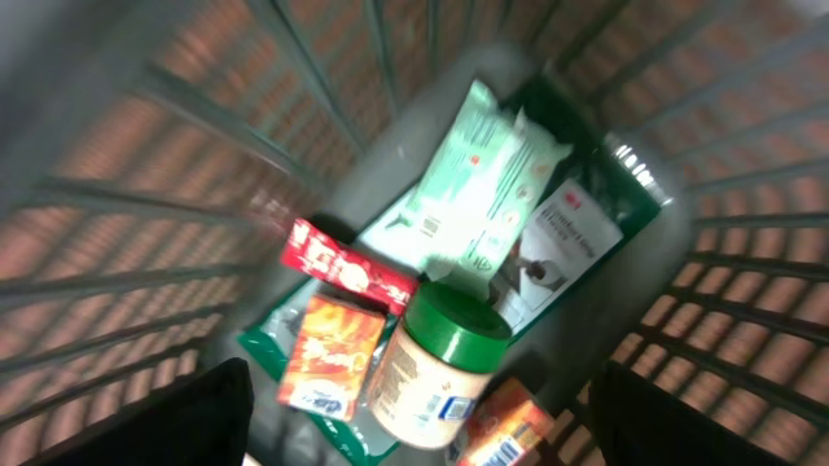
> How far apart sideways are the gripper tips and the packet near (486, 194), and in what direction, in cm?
About 4.8 cm to the right, I think.
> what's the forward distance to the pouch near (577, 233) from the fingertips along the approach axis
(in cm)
It's 21.0 cm.
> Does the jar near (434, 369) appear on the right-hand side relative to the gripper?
yes
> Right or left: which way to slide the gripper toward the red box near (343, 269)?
Left, that's it.
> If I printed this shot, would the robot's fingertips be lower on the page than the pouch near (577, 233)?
Yes.
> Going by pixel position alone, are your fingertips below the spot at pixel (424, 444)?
No.
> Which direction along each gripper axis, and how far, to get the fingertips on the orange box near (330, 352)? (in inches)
It's 2.2 in to the left, 4.6 in down and 5.5 in forward.
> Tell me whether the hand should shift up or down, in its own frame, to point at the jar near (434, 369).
In gripper coordinates, pointing straight at the jar near (434, 369) requires the gripper to move down.
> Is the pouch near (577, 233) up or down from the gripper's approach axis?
In the gripper's frame, pointing straight at the pouch near (577, 233) requires the gripper to move down.
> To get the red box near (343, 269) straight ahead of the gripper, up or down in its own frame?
To aim directly at the red box near (343, 269), the end effector must shift, in its own frame, down.
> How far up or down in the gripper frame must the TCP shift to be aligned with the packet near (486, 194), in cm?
The gripper's vertical error to the packet near (486, 194), expressed in its own frame, is 3.2 cm down.
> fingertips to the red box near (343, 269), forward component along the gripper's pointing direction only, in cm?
Still 17.9 cm.
